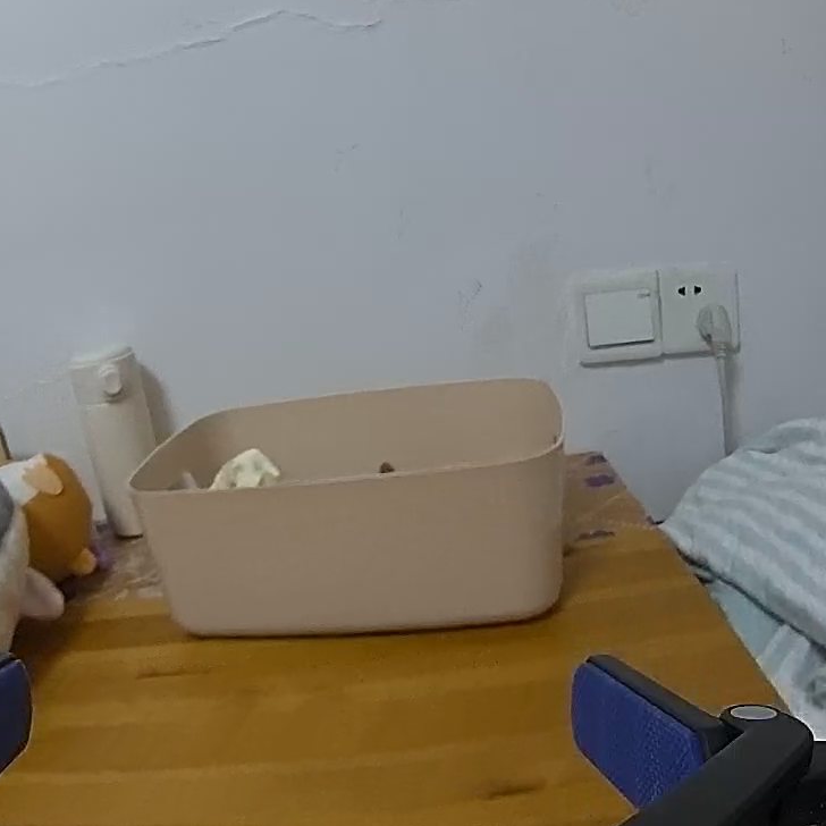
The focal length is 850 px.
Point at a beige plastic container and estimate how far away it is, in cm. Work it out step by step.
Location: (453, 538)
Opposite edges: (144, 528), (561, 496)
Span in pixels = √((561 - 144)² + (528 - 496)²) = 418 px
Real span ≈ 26.2 cm
Distance = focal length × real span / span in pixels = 850 × 26.2 / 418 = 53.3 cm
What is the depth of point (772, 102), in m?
0.709
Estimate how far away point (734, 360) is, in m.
0.799
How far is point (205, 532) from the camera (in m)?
0.530
